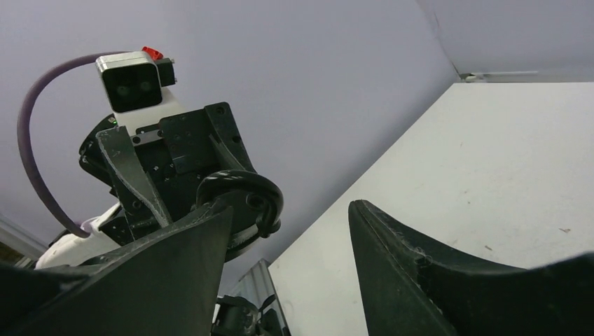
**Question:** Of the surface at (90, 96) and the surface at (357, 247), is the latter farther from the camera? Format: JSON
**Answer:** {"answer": false}

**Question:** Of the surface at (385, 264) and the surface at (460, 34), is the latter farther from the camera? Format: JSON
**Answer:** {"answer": true}

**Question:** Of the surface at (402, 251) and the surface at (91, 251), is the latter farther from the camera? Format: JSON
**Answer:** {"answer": true}

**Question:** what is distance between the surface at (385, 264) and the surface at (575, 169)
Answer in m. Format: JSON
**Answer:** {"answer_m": 0.509}

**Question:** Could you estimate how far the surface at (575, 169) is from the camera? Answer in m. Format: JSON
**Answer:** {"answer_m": 0.434}

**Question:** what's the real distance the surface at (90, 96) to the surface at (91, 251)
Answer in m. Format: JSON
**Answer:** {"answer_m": 0.372}

